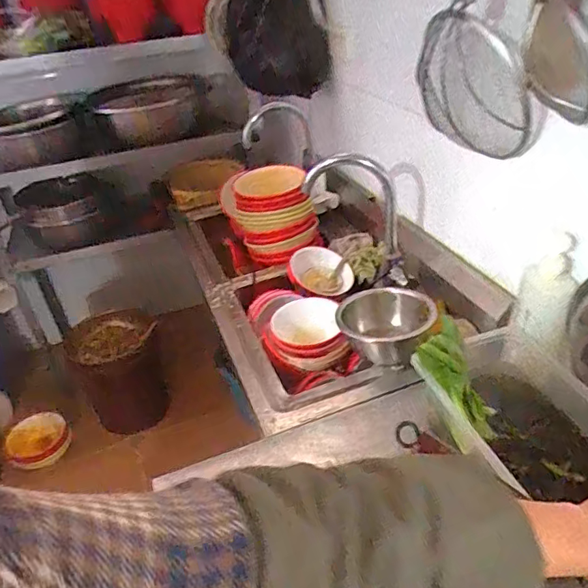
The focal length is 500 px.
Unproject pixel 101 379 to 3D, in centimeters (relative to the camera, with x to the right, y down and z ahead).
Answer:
(-62.1, 27.6, 161.3)

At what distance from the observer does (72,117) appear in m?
1.60

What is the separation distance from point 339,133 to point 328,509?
4.728 ft

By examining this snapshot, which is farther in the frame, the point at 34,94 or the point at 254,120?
the point at 34,94

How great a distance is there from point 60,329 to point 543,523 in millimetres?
2306

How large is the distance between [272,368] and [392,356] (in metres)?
0.27

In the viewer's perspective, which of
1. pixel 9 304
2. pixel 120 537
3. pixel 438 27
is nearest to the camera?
pixel 120 537

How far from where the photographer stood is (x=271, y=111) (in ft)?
4.61

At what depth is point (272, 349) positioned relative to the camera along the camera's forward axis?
1117mm

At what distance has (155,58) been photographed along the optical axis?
5.928 feet

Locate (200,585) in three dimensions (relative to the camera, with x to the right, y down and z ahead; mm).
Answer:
(-47, 145, 249)

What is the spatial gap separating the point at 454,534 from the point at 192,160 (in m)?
1.86

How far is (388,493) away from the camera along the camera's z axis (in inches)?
13.23

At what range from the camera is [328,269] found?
4.377 ft

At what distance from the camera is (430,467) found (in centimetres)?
37.4

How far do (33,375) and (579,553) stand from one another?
5.426 ft

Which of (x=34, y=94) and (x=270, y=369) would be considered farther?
(x=34, y=94)

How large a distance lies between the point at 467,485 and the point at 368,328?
2.387ft

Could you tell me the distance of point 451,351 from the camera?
0.78 m

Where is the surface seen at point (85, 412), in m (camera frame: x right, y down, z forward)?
(-0.655, 0.372, 1.574)

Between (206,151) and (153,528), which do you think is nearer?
(153,528)

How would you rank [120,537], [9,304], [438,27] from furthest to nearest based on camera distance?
[9,304] → [438,27] → [120,537]

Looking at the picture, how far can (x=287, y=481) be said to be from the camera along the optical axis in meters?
0.32
